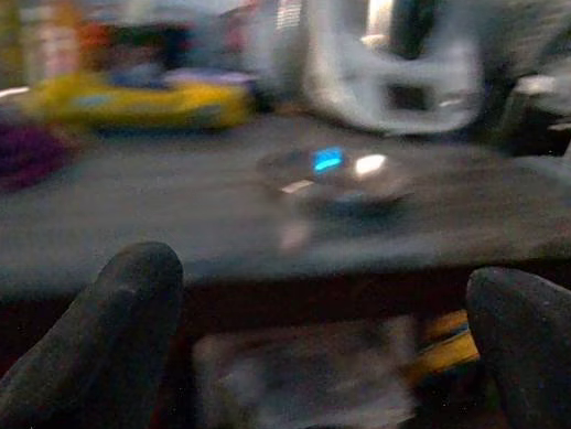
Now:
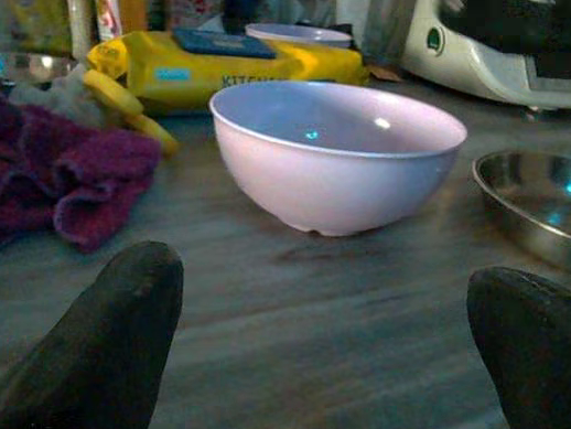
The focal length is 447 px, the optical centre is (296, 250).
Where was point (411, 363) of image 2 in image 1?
[160, 237]
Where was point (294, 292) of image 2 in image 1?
[118, 211]
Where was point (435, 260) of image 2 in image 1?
[216, 204]
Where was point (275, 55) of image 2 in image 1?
[173, 91]
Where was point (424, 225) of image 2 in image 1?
[226, 189]
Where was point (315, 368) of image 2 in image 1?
[107, 235]
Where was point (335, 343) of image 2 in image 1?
[125, 228]
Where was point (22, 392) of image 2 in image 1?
on the gripper
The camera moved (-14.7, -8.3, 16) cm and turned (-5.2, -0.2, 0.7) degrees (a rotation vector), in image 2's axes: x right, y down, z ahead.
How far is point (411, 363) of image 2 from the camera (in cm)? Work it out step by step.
Match in image 1: (160, 237)
Lens distortion: small
Without the rotation = (160, 237) rotated by (5.2, 0.2, -0.7) degrees = (160, 198)
Shift in x = 160 − 411 = -251 px
Pixels from centre = 160 − 296 = -136 px
Depth = (focal length × move right − pixels from centre × move ahead) ÷ shift = (447 × (-14.7) − (-136) × 16) ÷ (-251) = (-6570.9 − (-2176)) ÷ (-251) = -4394.9 ÷ (-251) = 17.5 cm
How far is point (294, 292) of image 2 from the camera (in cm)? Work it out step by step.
Match in image 1: (118, 211)
Lens distortion: small
Without the rotation = (118, 211) rotated by (5.2, 0.2, -0.7) degrees = (117, 172)
Shift in x = 117 − 294 = -177 px
Pixels from centre = 117 − 296 = -179 px
Depth = (focal length × move right − pixels from centre × move ahead) ÷ shift = (447 × (-14.7) − (-179) × 16) ÷ (-177) = (-6570.9 − (-2864)) ÷ (-177) = -3706.9 ÷ (-177) = 20.9 cm
